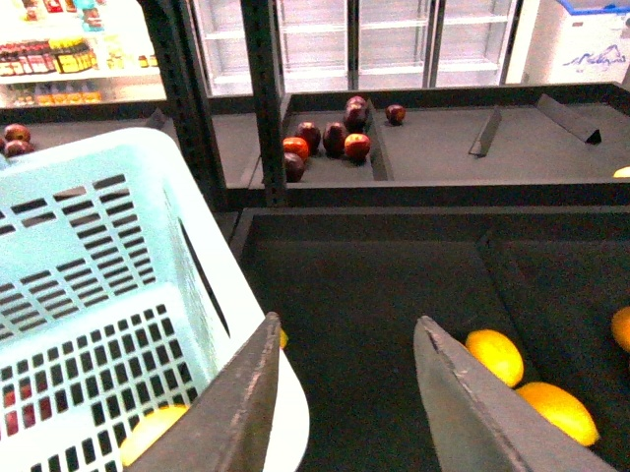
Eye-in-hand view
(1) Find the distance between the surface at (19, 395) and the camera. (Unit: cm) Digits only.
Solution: 37.2
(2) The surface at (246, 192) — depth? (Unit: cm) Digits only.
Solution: 87.2
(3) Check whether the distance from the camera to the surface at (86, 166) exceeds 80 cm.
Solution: no
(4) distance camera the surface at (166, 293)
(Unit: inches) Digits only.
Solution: 16.6
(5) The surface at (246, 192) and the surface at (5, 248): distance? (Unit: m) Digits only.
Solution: 0.575
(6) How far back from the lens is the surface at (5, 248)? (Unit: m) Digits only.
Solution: 0.317
